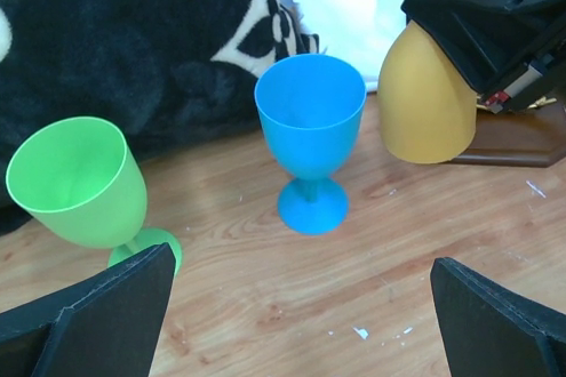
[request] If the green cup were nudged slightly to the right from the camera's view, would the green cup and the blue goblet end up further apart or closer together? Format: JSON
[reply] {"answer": "closer together"}
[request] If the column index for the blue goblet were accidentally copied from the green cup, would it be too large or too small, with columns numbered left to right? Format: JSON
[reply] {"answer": "too small"}
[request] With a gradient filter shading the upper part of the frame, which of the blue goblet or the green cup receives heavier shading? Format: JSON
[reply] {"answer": "the blue goblet"}
